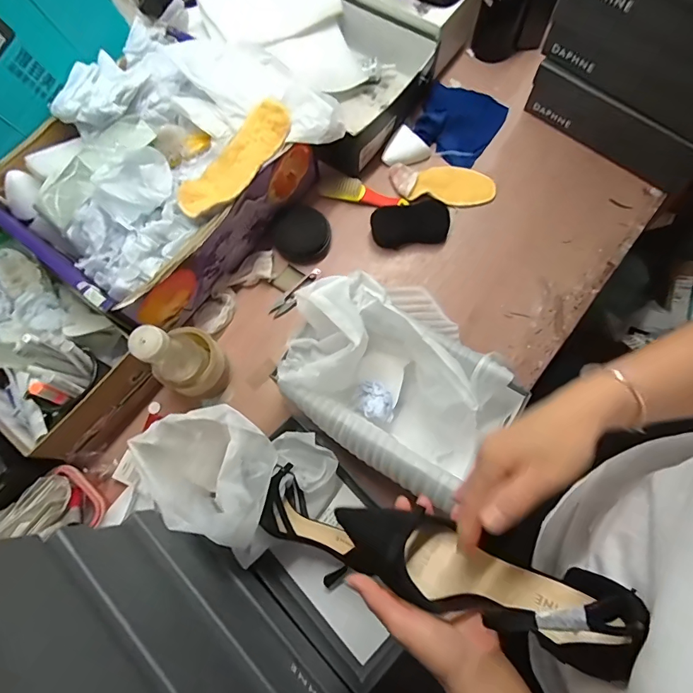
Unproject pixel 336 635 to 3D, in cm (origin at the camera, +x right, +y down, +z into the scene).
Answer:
(-1.3, 36.7, 53.5)

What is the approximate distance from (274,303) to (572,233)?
1.639 ft

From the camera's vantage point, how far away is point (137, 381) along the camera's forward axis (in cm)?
59.4

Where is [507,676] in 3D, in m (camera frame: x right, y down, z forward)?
(0.124, 0.255, 0.325)

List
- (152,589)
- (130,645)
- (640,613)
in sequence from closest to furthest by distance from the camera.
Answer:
1. (640,613)
2. (130,645)
3. (152,589)

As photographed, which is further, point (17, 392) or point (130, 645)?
point (17, 392)

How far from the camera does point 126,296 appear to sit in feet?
1.797

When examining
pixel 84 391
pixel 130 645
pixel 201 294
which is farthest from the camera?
pixel 201 294

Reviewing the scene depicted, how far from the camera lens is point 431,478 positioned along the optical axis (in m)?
0.496

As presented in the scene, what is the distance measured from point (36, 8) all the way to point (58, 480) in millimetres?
608

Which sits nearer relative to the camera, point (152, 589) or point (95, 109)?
point (152, 589)

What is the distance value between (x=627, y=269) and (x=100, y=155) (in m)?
1.110

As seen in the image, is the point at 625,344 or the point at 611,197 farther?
the point at 625,344

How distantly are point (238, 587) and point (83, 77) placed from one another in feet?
2.320

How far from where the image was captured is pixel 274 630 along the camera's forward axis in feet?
1.503

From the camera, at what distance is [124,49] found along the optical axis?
2.072 feet

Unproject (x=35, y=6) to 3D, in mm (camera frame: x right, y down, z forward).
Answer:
(-397, -433, 537)

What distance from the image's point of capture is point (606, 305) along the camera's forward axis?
3.240 feet

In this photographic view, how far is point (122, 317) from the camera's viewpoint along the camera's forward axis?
537 millimetres

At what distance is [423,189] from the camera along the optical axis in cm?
71.6

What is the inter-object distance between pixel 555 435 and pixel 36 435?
1.950 ft

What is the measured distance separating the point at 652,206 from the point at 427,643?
744 millimetres

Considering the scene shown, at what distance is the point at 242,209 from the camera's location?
1.978 feet
